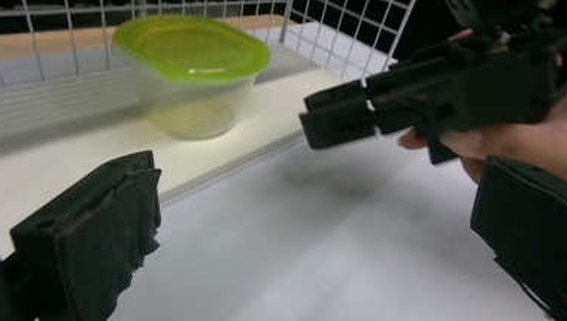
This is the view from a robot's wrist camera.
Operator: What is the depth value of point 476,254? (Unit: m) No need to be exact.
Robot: Roughly 0.24 m.
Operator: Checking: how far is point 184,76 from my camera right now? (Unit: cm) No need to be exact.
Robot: Roughly 19 cm.
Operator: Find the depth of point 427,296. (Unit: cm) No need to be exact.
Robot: Roughly 21 cm.
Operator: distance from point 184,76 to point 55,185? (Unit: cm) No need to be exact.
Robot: Roughly 10 cm.
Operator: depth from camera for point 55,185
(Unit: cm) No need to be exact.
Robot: Roughly 19 cm.
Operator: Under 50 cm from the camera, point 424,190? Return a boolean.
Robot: True
